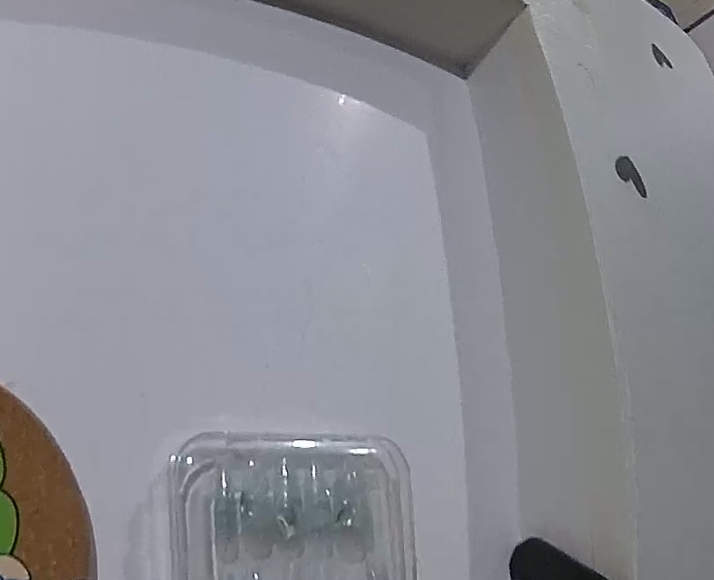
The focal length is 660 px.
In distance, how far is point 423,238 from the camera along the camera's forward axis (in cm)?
25.1

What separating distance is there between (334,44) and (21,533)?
0.226 meters

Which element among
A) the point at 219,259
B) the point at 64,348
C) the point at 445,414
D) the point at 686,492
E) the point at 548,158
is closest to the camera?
the point at 64,348

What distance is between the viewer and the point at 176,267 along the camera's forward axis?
19.5 centimetres

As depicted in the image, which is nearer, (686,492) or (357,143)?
(357,143)

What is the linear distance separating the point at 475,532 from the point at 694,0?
1.997m

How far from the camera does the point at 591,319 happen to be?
8.68 inches

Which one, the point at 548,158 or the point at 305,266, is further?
the point at 548,158

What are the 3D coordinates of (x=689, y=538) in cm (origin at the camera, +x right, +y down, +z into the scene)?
(16.6, 11.1, 27.5)

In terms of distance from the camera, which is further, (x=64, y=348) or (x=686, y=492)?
(x=686, y=492)

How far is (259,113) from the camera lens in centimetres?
23.7

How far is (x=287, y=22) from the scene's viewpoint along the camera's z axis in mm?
266

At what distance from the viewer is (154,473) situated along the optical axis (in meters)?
0.167

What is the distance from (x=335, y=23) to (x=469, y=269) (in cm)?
12.6

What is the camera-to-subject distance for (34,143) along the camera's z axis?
189 mm

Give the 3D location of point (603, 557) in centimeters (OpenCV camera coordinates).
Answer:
(8.2, 8.3, 19.0)

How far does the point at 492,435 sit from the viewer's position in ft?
0.760

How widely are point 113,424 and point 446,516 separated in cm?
11.2

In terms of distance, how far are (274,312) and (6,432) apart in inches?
3.57

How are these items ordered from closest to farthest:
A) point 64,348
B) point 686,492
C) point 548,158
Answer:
point 64,348 < point 548,158 < point 686,492

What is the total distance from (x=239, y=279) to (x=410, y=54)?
155mm

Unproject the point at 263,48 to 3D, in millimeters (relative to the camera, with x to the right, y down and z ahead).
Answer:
(-35, -99, 252)

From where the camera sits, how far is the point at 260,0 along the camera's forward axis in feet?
0.871
